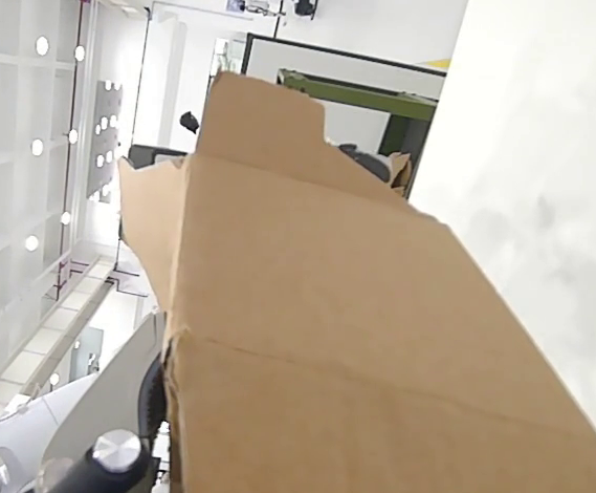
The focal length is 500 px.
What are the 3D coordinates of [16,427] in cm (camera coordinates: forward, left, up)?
(49.9, 32.3, -20.3)

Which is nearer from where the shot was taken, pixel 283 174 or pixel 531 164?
pixel 283 174

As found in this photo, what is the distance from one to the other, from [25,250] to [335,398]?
7327 millimetres

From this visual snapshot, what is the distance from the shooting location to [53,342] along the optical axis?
6.082 metres

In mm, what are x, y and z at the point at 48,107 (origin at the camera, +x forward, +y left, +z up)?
(6547, 3459, 1964)

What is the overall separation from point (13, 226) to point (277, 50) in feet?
19.091

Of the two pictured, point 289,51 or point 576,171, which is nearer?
point 576,171

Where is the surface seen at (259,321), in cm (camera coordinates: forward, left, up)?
(8.3, 0.7, -1.2)

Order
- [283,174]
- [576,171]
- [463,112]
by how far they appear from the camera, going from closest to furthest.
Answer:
[283,174], [576,171], [463,112]

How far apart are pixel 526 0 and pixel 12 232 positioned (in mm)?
6819

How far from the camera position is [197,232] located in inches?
3.83

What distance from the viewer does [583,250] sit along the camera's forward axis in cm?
37.7

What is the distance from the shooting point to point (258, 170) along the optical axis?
125 millimetres

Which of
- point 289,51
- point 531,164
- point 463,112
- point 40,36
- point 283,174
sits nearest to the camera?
point 283,174

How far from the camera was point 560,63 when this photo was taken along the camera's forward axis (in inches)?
17.55

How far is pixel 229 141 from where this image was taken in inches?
5.04

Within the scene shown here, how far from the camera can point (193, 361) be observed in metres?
0.072

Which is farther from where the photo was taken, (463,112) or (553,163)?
(463,112)

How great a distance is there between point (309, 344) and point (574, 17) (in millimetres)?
455

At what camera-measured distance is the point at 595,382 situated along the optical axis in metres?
0.339

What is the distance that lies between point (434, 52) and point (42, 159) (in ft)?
19.073

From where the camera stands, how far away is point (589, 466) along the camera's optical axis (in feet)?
0.280
